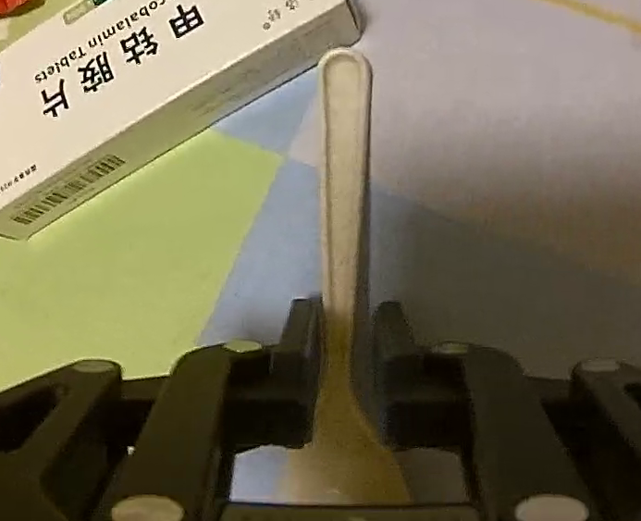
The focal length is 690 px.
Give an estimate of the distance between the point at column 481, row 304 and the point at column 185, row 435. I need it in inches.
4.2 inches.
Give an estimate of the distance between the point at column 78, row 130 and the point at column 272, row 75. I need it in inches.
2.1 inches.
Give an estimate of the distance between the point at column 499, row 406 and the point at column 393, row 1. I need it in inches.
5.4 inches.
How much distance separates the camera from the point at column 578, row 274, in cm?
16.7 centimeters.
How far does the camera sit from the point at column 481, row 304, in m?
0.171 meters.
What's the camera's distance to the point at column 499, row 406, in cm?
8.5 centimeters.
